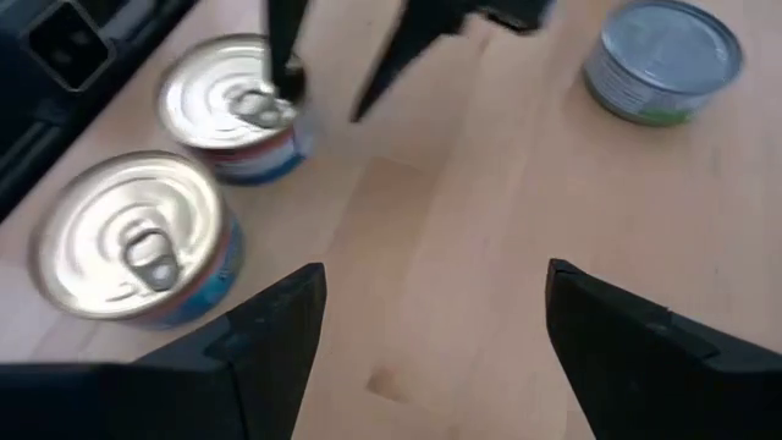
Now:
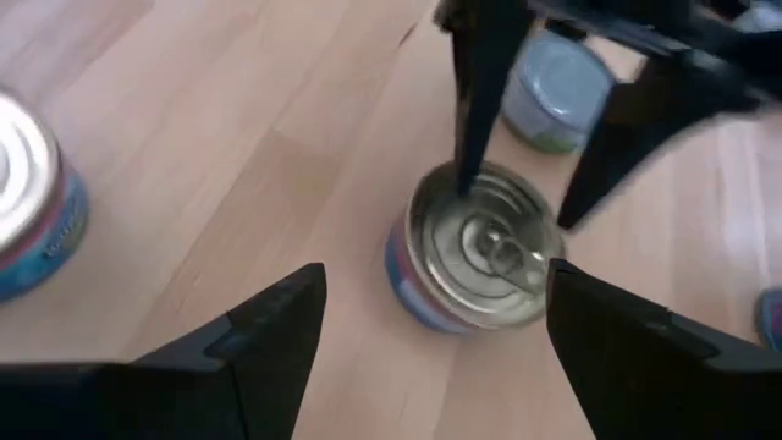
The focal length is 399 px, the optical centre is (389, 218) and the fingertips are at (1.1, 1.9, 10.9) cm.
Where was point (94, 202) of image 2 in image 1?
[248, 236]
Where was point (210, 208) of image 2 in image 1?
[332, 230]
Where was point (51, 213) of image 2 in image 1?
[222, 246]
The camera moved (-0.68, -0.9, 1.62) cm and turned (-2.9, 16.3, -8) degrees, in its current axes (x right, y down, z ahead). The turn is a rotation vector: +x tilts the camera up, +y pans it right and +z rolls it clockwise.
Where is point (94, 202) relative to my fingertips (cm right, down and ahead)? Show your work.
Match in image 1: (248, 236)
Lens distortion: small
With the camera's turn undone = (248, 236) rotated by (2.9, -16.3, 8) degrees = (102, 185)
Disparity in y = 185 − 202 = -17 px
Pixels from centre = 185 − 218 = -33 px
Depth = (focal length × move down − pixels from centre × move ahead) / disparity = (399 × (-0.9) − (-33) × 1.62) / (-17) = (-359.1 − (-53.46)) / (-17) = -305.64 / (-17) = 18.0 cm
Right of the camera ≈ -13.5 cm
Down from the camera ≈ -0.7 cm
From the fingertips = (right, down, depth) − fingertips = (-13.5, -0.7, 18.0) − (1.1, 1.9, 10.9) = (-14.6, -2.6, 7.1) cm
Between the fingers? no
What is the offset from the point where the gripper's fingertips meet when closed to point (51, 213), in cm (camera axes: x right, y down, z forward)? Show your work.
Match in image 1: (222, 246)
Lens distortion: small
With the camera's turn undone = (222, 246) rotated by (2.9, -16.3, 8) degrees = (65, 192)
Disparity in y = 192 − 213 = -21 px
Pixels from centre = 192 − 218 = -26 px
Depth = (focal length × move down − pixels from centre × move ahead) / disparity = (399 × (-0.9) − (-26) × 1.62) / (-21) = (-359.1 − (-42.12)) / (-21) = -316.98 / (-21) = 15.1 cm
Right of the camera ≈ -13.0 cm
Down from the camera ≈ -0.2 cm
From the fingertips = (right, down, depth) − fingertips = (-13.0, -0.2, 15.1) − (1.1, 1.9, 10.9) = (-14.1, -2.1, 4.2) cm
Between the fingers? no
